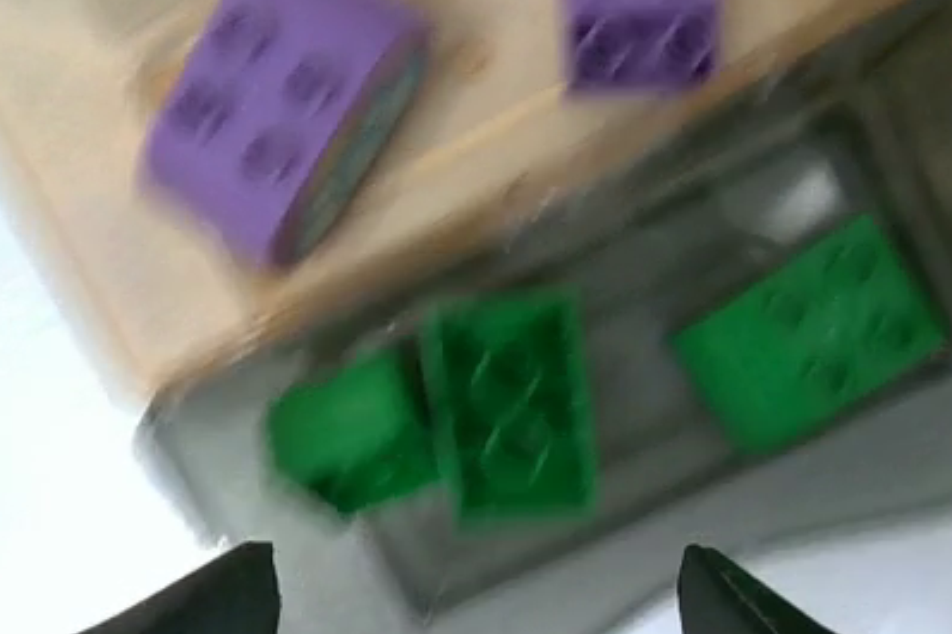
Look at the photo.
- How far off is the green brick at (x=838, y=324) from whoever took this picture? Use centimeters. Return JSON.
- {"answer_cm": 19.4}
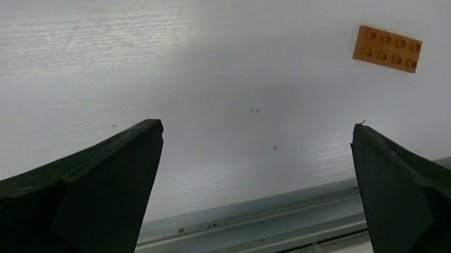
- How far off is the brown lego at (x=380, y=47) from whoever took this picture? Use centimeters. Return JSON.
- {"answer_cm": 32.8}
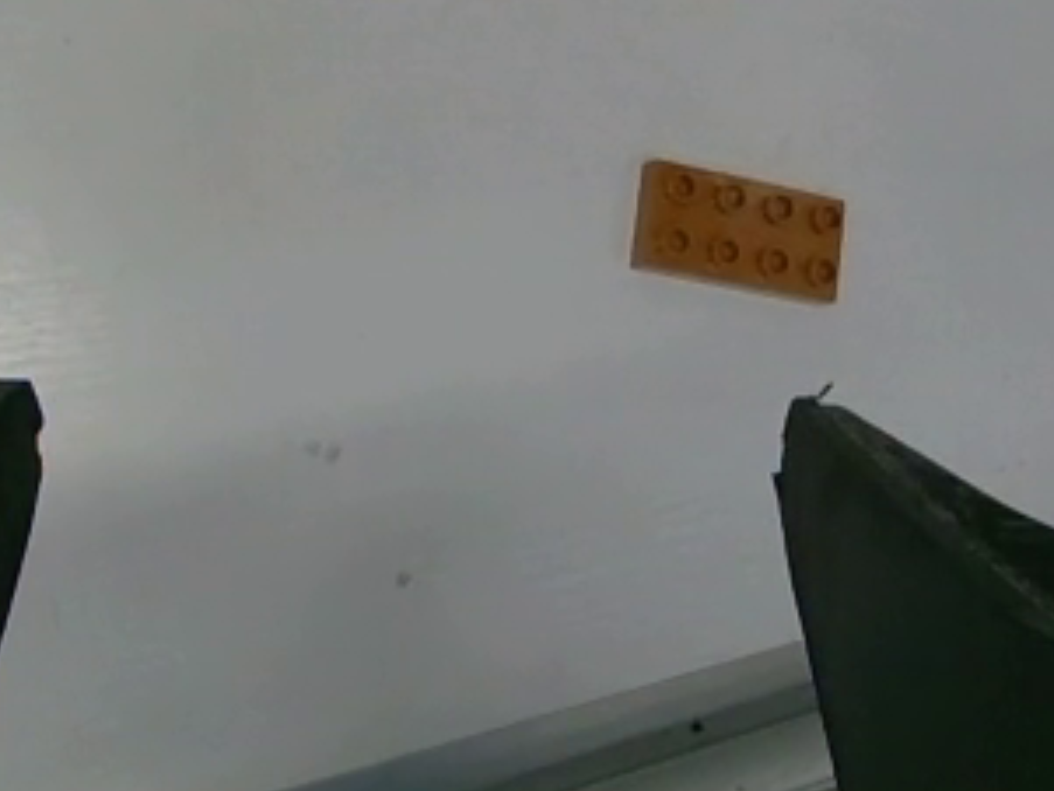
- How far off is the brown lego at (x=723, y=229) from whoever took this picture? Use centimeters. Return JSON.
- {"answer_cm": 40.1}
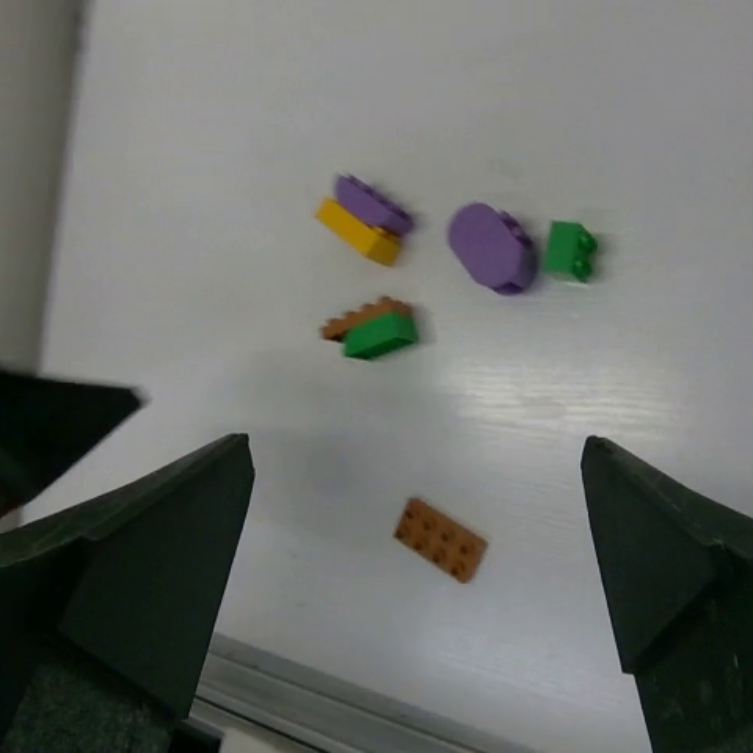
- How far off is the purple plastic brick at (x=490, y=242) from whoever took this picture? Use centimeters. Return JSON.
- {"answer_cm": 40.2}
